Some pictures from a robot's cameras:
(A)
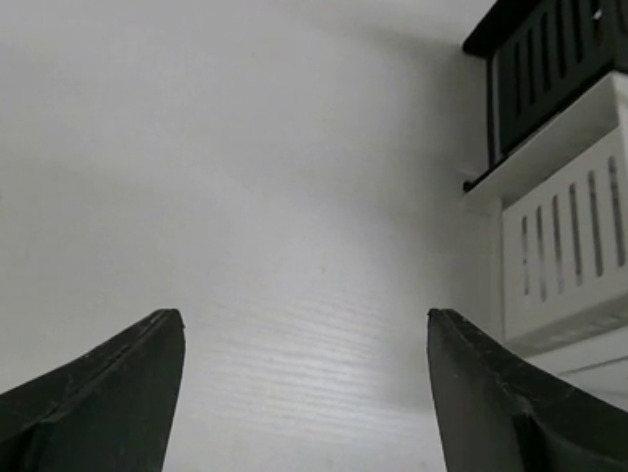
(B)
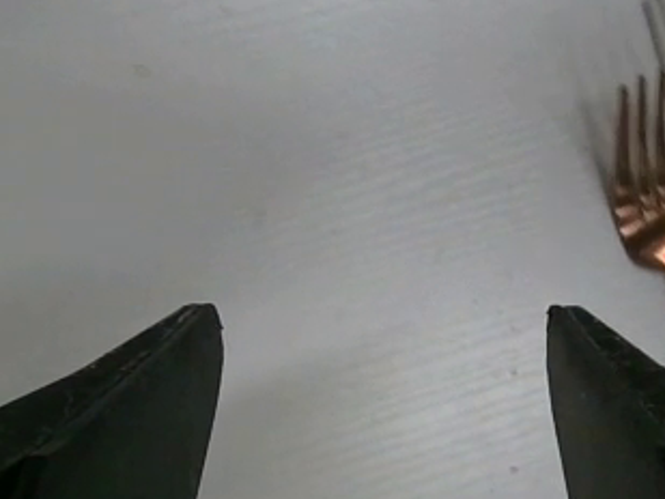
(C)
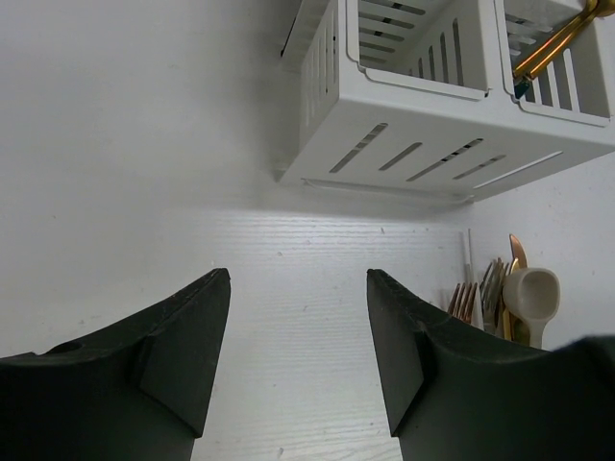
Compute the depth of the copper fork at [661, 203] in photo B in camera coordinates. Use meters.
Depth: 0.234 m.
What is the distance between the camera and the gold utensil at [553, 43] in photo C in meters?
The depth is 0.250 m.
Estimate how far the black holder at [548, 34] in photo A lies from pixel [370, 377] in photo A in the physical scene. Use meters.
0.201 m
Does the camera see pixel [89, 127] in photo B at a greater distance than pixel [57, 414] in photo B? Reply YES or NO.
YES
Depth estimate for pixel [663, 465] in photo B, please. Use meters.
0.076 m.
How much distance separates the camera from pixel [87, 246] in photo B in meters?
Roughly 0.208 m.
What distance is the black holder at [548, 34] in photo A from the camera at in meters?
The depth is 0.330 m.
